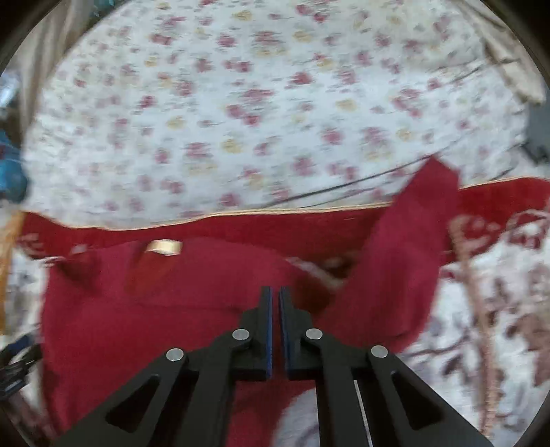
What's the as-the-crow-flies distance from the spot at pixel (298, 138) to the spot at pixel (215, 227)?
(A) 0.286 meters
(B) 0.174 meters
(C) 0.106 meters
(D) 0.468 meters
Answer: B
What's the as-the-crow-flies distance from the spot at pixel (301, 202) to the spot at pixel (331, 130)?
(A) 0.069 meters
(B) 0.042 meters
(C) 0.112 meters
Answer: C
What's the as-the-crow-flies distance from the spot at pixel (400, 345) to the spot at pixel (383, 95)?
(A) 0.115 meters
(B) 0.568 meters
(C) 0.333 meters
(D) 0.195 meters
Answer: C
Give me the range from the camera to the spot at pixel (301, 202).
(A) 0.298 meters
(B) 0.163 meters
Answer: A
Tell which is farther away: the spot at pixel (400, 345) or the spot at pixel (331, 130).
(A) the spot at pixel (400, 345)
(B) the spot at pixel (331, 130)
Answer: B
At what distance from the camera does the spot at pixel (417, 105) appear?
(A) 0.113 meters
(B) 0.466 meters
(C) 0.230 meters
Answer: C
